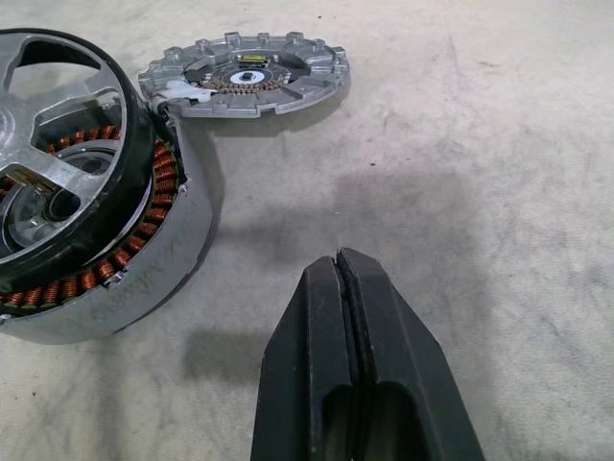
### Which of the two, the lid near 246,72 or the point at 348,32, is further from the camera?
the point at 348,32

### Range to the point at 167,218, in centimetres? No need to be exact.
11 centimetres, roughly.

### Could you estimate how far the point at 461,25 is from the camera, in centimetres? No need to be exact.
Looks like 19 centimetres.

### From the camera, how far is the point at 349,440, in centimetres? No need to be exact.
6 centimetres, roughly.

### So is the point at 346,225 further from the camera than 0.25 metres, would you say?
no

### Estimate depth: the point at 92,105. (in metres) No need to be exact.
Its depth is about 0.14 metres.

